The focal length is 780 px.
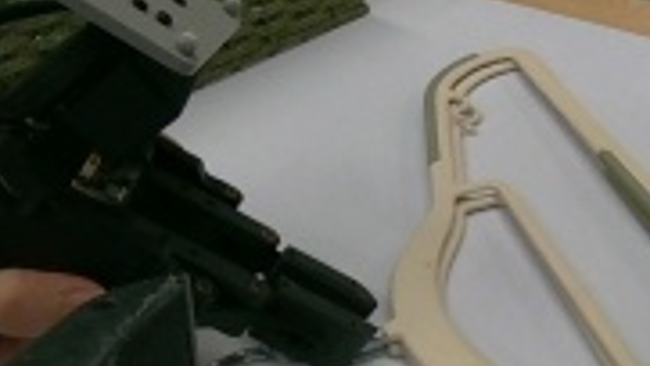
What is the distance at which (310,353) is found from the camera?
0.275 metres

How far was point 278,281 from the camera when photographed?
27.3 centimetres

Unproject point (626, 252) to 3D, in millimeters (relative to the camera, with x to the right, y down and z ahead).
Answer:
(123, 28, 302)

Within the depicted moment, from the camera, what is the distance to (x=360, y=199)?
37.3cm

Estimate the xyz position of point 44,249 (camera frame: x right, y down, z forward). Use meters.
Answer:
(-0.078, 0.020, 0.241)

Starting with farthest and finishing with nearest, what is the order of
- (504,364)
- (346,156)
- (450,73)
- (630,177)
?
(450,73), (346,156), (630,177), (504,364)

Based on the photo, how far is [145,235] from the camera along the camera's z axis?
0.251 metres

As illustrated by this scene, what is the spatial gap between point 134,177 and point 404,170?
0.158m

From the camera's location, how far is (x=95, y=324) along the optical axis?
0.083 m

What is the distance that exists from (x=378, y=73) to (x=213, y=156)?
4.53 inches

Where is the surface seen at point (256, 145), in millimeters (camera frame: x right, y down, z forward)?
(-34, -19, 436)

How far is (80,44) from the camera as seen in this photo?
0.243 meters

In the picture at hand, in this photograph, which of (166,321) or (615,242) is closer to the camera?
(166,321)

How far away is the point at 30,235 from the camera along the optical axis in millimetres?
239

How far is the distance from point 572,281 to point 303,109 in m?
0.214

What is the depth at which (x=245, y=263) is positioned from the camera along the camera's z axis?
0.284 m

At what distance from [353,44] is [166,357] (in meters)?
0.450

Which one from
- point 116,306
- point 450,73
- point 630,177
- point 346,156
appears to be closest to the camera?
point 116,306

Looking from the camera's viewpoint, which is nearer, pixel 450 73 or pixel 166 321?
pixel 166 321

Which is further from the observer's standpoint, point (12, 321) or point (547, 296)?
point (547, 296)

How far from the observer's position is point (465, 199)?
354 millimetres

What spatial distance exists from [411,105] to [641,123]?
0.127m

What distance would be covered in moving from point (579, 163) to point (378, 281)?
0.120 m
